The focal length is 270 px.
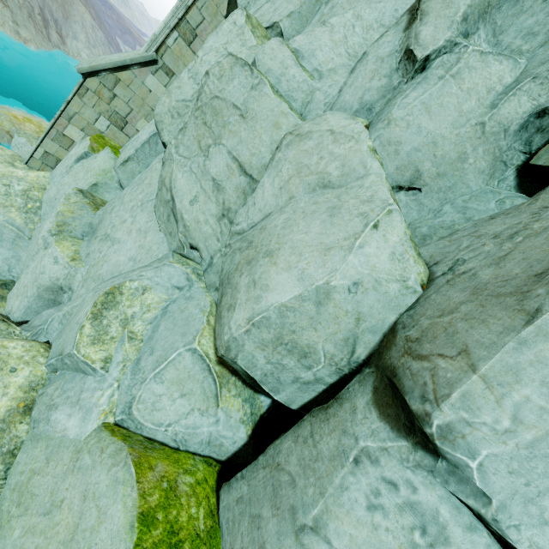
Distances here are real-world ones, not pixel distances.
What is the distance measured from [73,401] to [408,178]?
4.06 meters

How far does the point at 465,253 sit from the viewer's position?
1814 mm

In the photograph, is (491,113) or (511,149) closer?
(491,113)

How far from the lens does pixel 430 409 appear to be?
4.05 feet

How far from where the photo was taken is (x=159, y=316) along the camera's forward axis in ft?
11.7

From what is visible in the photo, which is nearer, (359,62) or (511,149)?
(511,149)

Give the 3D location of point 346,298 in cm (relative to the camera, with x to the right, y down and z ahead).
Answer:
(48, 16, 182)

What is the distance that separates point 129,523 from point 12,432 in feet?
5.89

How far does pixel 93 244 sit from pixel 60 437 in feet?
11.9

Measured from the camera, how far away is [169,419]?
2.84 metres

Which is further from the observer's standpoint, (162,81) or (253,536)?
(162,81)

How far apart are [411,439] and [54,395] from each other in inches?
144

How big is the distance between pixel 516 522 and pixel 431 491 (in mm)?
320

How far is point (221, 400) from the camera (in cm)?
285

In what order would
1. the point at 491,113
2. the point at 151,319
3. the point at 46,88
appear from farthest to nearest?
the point at 46,88 > the point at 151,319 > the point at 491,113

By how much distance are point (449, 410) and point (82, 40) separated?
47.4 m

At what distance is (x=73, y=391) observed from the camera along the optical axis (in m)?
3.03

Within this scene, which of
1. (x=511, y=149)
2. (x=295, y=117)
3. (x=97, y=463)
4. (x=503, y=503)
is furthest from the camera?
(x=295, y=117)

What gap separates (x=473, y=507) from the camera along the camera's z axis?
47.8 inches

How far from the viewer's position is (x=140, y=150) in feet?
21.5

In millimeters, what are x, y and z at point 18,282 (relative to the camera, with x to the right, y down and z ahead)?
(-5273, 168, 5652)

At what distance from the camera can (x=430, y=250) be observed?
7.00ft

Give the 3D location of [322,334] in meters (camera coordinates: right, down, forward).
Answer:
(0.34, 0.42, 1.92)
